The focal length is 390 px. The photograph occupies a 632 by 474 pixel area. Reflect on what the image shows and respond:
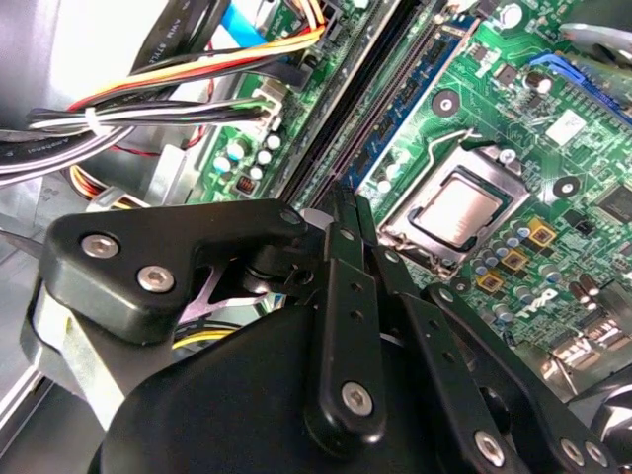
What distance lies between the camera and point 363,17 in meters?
0.148

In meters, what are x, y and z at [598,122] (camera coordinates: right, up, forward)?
(0.125, 0.049, 0.169)

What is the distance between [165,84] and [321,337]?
0.306ft

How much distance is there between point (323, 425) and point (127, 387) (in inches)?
1.32

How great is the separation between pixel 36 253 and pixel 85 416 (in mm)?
117

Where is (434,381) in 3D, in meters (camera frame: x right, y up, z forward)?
(0.024, -0.030, 0.078)

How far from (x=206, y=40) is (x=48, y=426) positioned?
204 millimetres

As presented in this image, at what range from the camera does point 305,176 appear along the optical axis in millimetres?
186

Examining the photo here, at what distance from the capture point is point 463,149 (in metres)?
0.176

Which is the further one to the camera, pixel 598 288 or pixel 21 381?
pixel 598 288

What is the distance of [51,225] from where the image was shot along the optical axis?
0.074m

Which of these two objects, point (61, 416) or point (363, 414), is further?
point (61, 416)

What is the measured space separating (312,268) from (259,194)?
0.289ft

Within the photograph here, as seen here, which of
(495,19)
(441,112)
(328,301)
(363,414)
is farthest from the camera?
(441,112)

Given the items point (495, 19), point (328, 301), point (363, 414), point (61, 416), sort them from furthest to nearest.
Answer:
point (61, 416) > point (495, 19) > point (328, 301) > point (363, 414)

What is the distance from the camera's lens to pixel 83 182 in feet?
0.574

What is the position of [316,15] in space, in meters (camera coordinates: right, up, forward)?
(0.001, 0.071, 0.127)

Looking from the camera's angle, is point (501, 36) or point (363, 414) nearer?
point (363, 414)

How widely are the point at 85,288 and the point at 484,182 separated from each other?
0.169 meters

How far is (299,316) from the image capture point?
0.287 ft

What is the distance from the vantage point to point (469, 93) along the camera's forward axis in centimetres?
16.6

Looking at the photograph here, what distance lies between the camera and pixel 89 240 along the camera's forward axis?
0.245ft

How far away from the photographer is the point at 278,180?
182 millimetres
